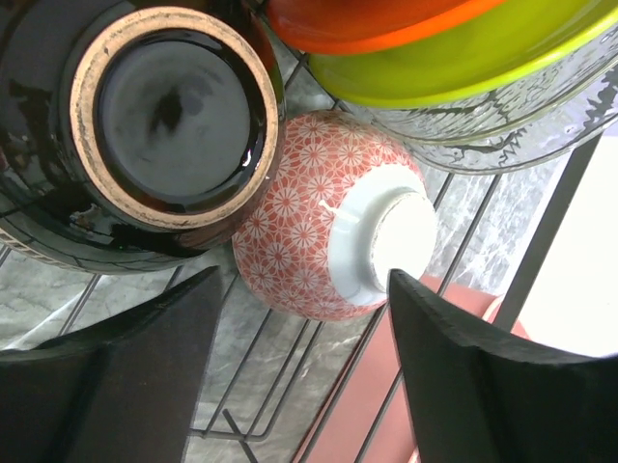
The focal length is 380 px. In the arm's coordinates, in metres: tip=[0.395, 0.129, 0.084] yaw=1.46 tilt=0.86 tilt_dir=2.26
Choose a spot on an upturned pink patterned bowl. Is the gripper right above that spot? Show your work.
Upturned pink patterned bowl: at (290, 207)
Going straight down, the gripper lands at: (265, 256)
Offset right in the picture ≈ 0.008 m
Offset up in the picture ≈ 0.022 m
Picture right, in the arm's axes = (cos(yaw), sin(yaw)) = (cos(1.46), sin(1.46)) = (0.111, 0.994)
Picture up, in the arm's axes = (-sin(yaw), cos(yaw)) = (-0.994, 0.111)
Move = offset right × picture right + offset up × picture up = 0.008 × (0.111, 0.994) + 0.022 × (-0.994, 0.111) = (-0.021, 0.010) m
Target = tip + move = (0.395, 0.129) + (-0.021, 0.010) = (0.374, 0.139) m
Distance to move = √((-0.021)² + 0.010²) = 0.023 m
Lined up (within 0.02 m)? 0.023 ≥ 0.02, so no
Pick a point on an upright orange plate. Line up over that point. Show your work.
Upright orange plate: at (377, 19)
Going straight down, the gripper lands at: (265, 256)
Offset right in the picture ≈ 0.008 m
Offset up in the picture ≈ 0.087 m
Picture right, in the arm's axes = (cos(yaw), sin(yaw)) = (cos(1.46), sin(1.46)) = (0.111, 0.994)
Picture up, in the arm's axes = (-sin(yaw), cos(yaw)) = (-0.994, 0.111)
Move = offset right × picture right + offset up × picture up = 0.008 × (0.111, 0.994) + 0.087 × (-0.994, 0.111) = (-0.086, 0.018) m
Target = tip + move = (0.395, 0.129) + (-0.086, 0.018) = (0.309, 0.147) m
Distance to move = √((-0.086)² + 0.018²) = 0.088 m
Already lined up (within 0.02 m)? 0.088 ≥ 0.02, so no
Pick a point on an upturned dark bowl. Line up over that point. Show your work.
Upturned dark bowl: at (174, 116)
Going straight down, the gripper lands at: (265, 256)
Offset right in the picture ≈ -0.049 m
Offset up in the picture ≈ 0.061 m
Picture right, in the arm's axes = (cos(yaw), sin(yaw)) = (cos(1.46), sin(1.46)) = (0.111, 0.994)
Picture up, in the arm's axes = (-sin(yaw), cos(yaw)) = (-0.994, 0.111)
Move = offset right × picture right + offset up × picture up = -0.049 × (0.111, 0.994) + 0.061 × (-0.994, 0.111) = (-0.066, -0.042) m
Target = tip + move = (0.395, 0.129) + (-0.066, -0.042) = (0.329, 0.087) m
Distance to move = √((-0.066)² + (-0.042)²) = 0.078 m
Already lined up (within 0.02 m)? 0.078 ≥ 0.02, so no
